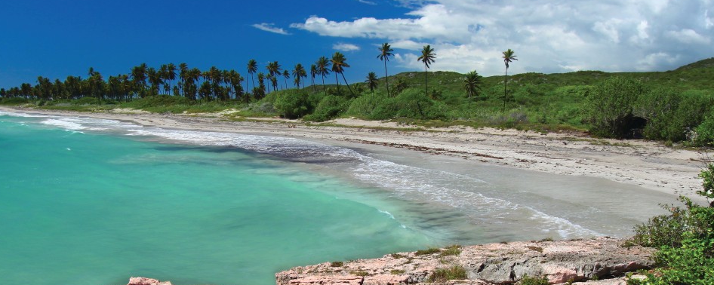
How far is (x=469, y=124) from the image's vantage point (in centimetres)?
4001

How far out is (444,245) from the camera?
1067 cm

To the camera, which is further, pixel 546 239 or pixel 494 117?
pixel 494 117

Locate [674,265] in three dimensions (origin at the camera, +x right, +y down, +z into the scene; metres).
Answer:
(4.06, 1.57, 5.91)

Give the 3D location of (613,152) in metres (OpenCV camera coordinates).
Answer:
(13.73, 0.55, 24.80)

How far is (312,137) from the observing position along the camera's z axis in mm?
39627

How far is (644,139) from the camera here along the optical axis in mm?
29070

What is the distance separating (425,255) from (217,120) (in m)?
60.1

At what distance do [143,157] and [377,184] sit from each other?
57.4ft

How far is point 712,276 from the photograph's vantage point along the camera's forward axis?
5.31 m

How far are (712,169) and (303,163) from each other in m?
19.5

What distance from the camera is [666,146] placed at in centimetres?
2597

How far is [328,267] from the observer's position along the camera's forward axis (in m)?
8.80

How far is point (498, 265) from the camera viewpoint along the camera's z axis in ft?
26.1

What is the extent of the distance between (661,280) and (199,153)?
2816 cm

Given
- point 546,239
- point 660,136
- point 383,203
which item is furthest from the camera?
point 660,136

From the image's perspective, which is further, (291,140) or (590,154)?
(291,140)

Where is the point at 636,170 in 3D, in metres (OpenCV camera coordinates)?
(11.77, 1.19, 19.48)

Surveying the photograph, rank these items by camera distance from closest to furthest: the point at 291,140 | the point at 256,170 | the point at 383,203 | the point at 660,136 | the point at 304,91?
the point at 383,203 < the point at 256,170 < the point at 660,136 < the point at 291,140 < the point at 304,91

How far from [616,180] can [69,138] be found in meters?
43.9

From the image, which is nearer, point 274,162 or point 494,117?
point 274,162

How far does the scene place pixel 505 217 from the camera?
42.5 ft

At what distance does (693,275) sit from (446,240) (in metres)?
6.02
